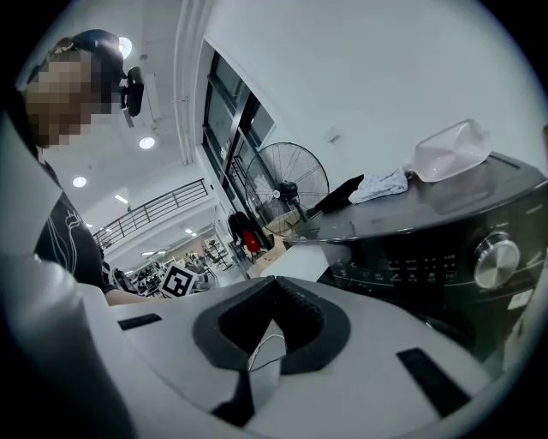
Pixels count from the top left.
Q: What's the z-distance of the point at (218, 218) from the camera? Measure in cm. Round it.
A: 498
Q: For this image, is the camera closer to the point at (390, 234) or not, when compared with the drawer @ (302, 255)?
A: yes
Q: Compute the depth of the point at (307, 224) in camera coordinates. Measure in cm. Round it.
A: 49
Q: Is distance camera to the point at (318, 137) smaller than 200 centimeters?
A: yes
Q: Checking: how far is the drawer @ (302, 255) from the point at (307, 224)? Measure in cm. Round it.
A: 17
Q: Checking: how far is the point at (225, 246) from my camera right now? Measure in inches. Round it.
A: 184
